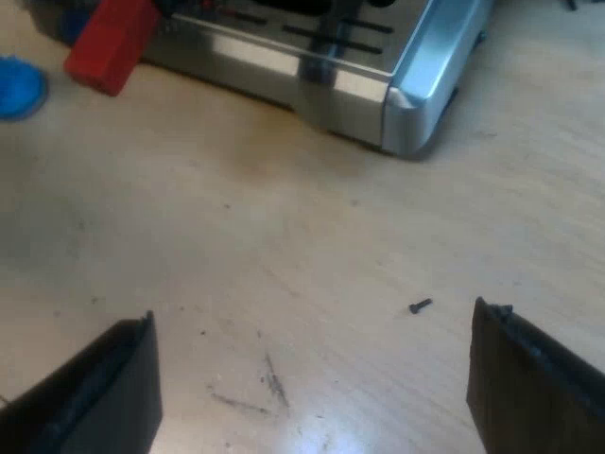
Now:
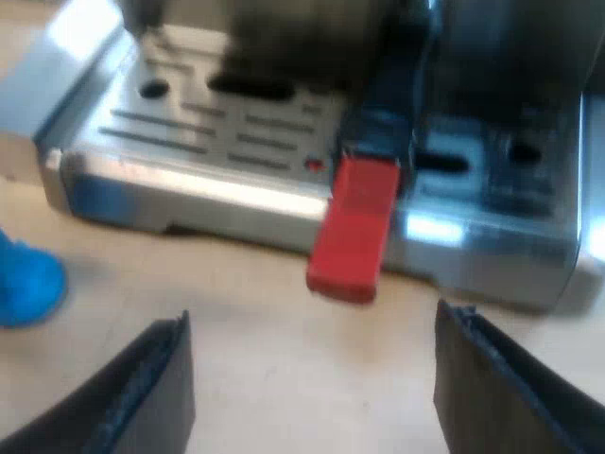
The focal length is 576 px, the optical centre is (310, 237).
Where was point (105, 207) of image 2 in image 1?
[68, 30]
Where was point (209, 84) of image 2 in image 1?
out of view
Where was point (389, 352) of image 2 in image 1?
[262, 166]
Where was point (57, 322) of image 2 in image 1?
[36, 119]
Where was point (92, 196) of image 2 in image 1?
[57, 19]
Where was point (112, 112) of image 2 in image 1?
out of view
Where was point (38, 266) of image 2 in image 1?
[20, 74]
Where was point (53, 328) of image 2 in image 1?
[33, 123]
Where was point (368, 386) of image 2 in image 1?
[237, 189]
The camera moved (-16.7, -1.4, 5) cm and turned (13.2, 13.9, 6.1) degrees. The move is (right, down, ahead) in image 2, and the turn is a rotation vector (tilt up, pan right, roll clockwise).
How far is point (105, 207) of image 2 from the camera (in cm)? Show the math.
Same point in image 1: (68, 30)
Lens distortion: small
Corrected for the turn = (68, 30) rotated by (-13.2, -13.9, -6.1) degrees = (-117, 188)
Shift in x = -117 - 105 = -222 px
Pixels from centre = -117 - 310 = -427 px
Depth = (focal length · move right - pixels from centre · move ahead) / shift = (576 · (-16.7) - (-427) · 5) / (-222) = (-9619.2 - (-2135)) / (-222) = -7484.2 / (-222) = 33.7 cm
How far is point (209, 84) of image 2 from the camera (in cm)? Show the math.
Same point in image 1: out of view, so can't triangulate
Depth by eye ≈ 36.5 cm
